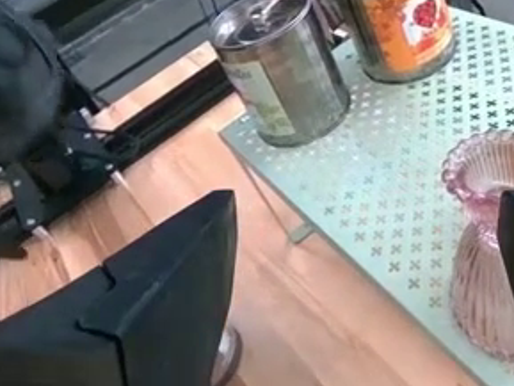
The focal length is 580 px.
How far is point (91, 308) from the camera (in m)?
0.06
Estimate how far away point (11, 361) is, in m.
0.04
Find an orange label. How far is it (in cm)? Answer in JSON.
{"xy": [409, 16], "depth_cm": 40.0}
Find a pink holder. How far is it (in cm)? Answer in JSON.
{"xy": [493, 164], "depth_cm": 22.6}
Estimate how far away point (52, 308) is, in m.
0.06
